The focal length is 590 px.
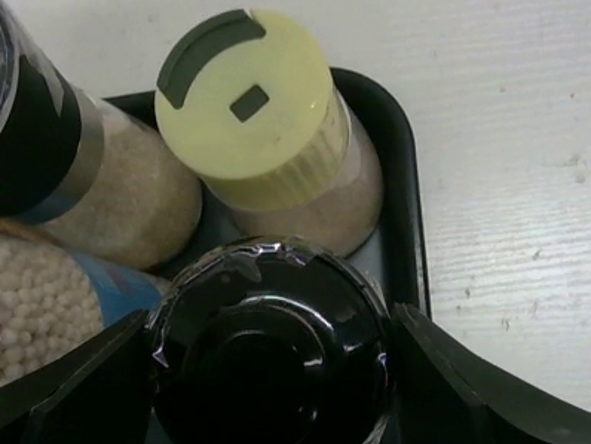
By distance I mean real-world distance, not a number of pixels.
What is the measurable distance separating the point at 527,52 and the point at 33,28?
0.240 meters

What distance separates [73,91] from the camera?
0.575 feet

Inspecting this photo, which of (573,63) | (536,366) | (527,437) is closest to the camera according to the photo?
(527,437)

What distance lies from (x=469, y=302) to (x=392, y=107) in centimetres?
8.2

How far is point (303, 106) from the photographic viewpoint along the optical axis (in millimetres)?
145

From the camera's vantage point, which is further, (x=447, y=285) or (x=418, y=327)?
(x=447, y=285)

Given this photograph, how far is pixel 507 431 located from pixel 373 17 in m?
0.227

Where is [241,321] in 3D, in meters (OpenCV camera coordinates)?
(-0.011, 0.021, 0.123)

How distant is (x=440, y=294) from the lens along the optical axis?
233mm

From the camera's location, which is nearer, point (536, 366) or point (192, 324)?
point (192, 324)

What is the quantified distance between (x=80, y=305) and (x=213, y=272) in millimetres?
47

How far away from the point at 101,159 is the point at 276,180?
7.1cm

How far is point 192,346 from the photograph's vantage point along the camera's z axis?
12.5 centimetres

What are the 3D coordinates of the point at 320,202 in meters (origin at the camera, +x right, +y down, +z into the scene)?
(0.007, -0.005, 0.168)

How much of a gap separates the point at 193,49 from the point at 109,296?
0.075 m

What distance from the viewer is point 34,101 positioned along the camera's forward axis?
0.146 m

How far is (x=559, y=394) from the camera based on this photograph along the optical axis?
21.7cm

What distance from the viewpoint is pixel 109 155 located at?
0.192m

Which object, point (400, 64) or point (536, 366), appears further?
point (400, 64)

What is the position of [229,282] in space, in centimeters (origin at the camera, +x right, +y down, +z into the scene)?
(-1.5, 1.4, 12.9)

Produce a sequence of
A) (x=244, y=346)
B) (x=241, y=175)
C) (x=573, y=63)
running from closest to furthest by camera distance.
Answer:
(x=244, y=346) → (x=241, y=175) → (x=573, y=63)

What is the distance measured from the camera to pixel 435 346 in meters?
0.112

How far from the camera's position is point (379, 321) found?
13.2cm
